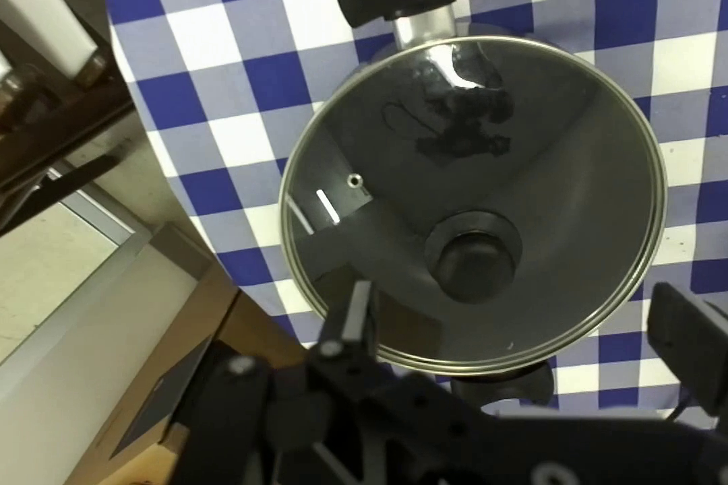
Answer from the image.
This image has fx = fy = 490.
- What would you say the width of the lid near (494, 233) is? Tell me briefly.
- roughly 24.7 centimetres
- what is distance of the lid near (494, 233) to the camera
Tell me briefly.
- Depth: 28.4 centimetres.
